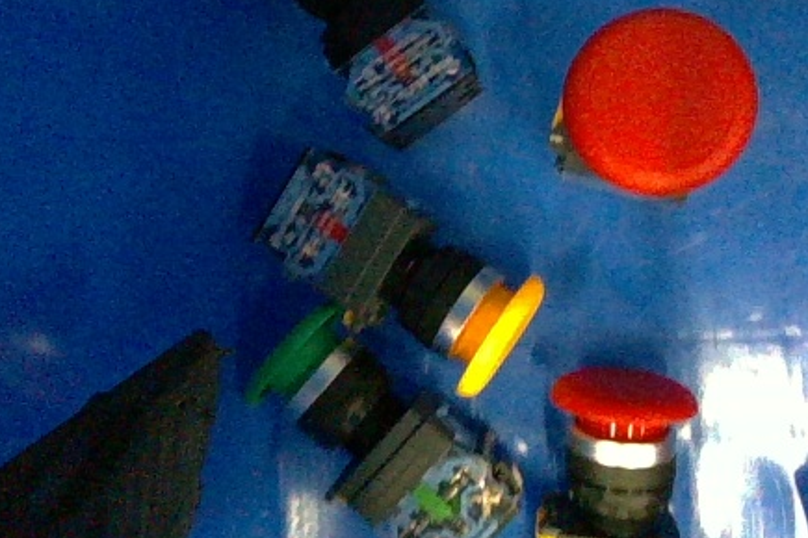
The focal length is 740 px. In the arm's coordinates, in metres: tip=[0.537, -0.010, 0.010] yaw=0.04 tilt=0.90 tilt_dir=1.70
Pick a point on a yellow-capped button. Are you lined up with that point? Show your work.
Yellow-capped button: at (500, 334)
Going straight down, the gripper lands at: (524, 429)
Error right in the image: about -0.005 m
Error up in the image: about 0.020 m
Image right, in the arm's axes = (cos(yaw), sin(yaw)) = (cos(0.04), sin(0.04)) = (0.999, 0.040)
Image up, in the arm's axes = (-sin(yaw), cos(yaw)) = (-0.040, 0.999)
Move = error right * image right + error up * image up = -0.005 * (0.999, 0.040) + 0.020 * (-0.040, 0.999) = (-0.006, 0.020) m
Target = tip + move = (0.537, -0.010) + (-0.006, 0.020) = (0.531, 0.010) m
Distance to move = sqrt((-0.006)^2 + 0.020^2) = 0.021 m
Lined up (within 0.02 m)? 0.021 >= 0.02, so no
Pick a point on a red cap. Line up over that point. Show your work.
Red cap: at (658, 104)
Going straight down, the gripper lands at: (524, 429)
Error right in the image: about 0.027 m
Error up in the image: about 0.053 m
Image right, in the arm's axes = (cos(yaw), sin(yaw)) = (cos(0.04), sin(0.04)) = (0.999, 0.040)
Image up, in the arm's axes = (-sin(yaw), cos(yaw)) = (-0.040, 0.999)
Move = error right * image right + error up * image up = 0.027 * (0.999, 0.040) + 0.053 * (-0.040, 0.999) = (0.025, 0.054) m
Target = tip + move = (0.537, -0.010) + (0.025, 0.054) = (0.562, 0.044) m
Distance to move = sqrt(0.025^2 + 0.054^2) = 0.060 m
Lined up before moving (within 0.02 m)? 0.060 >= 0.02, so no
